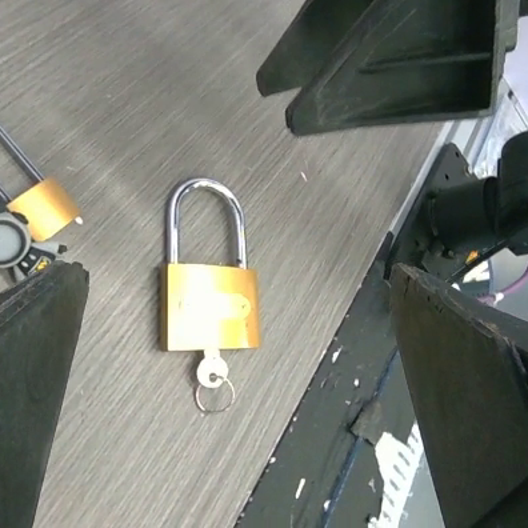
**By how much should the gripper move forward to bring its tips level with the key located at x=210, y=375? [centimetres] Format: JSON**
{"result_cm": 4.3}

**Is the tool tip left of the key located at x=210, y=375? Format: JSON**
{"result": false}

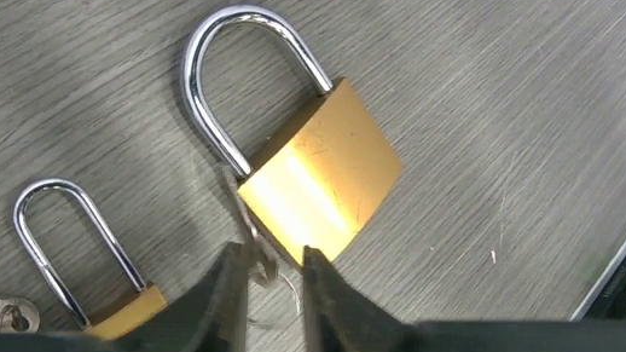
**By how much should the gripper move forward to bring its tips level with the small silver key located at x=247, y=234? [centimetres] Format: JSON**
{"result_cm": 2.8}

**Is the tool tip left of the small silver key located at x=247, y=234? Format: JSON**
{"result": false}

